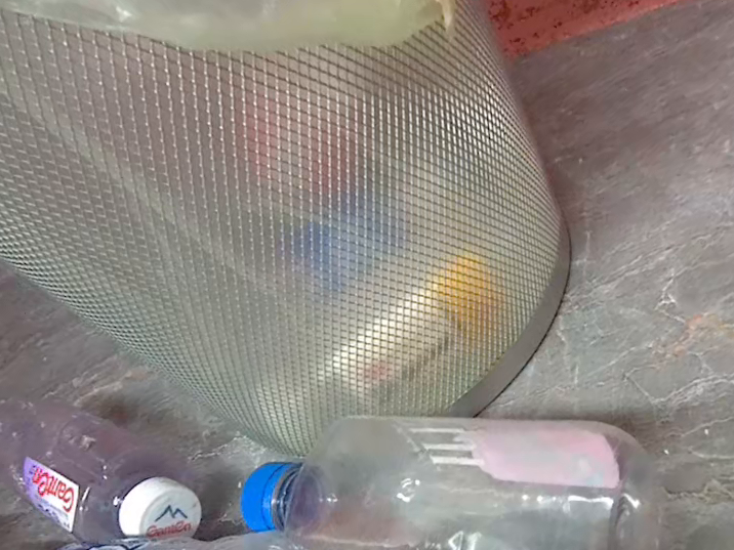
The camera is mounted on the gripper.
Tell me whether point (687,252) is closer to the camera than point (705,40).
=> yes
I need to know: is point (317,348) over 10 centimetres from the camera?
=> yes
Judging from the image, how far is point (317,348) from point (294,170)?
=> 7.4 centimetres
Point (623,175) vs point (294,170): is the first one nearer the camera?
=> no
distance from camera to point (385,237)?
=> 28.2 centimetres
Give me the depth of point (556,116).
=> 47.1 centimetres
